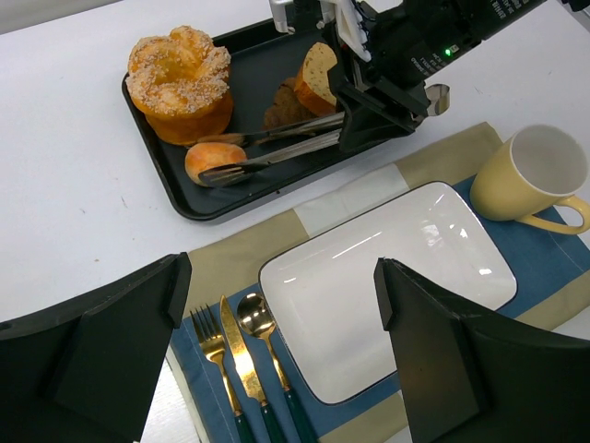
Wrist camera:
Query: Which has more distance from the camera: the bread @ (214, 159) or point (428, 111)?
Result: the bread @ (214, 159)
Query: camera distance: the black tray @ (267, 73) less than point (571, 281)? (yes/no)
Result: no
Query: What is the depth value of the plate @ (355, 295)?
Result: about 0.382 meters
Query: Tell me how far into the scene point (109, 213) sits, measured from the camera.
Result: about 0.414 meters
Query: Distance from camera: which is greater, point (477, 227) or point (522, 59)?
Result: point (522, 59)
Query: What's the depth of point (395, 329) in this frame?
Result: about 0.130 meters
